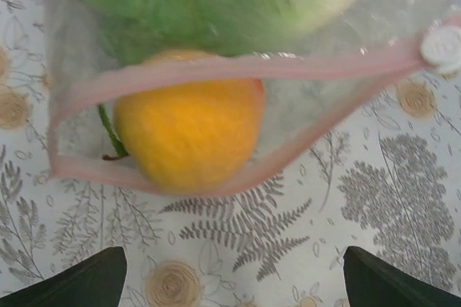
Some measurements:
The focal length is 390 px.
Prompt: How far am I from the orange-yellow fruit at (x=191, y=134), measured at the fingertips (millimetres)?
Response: 67

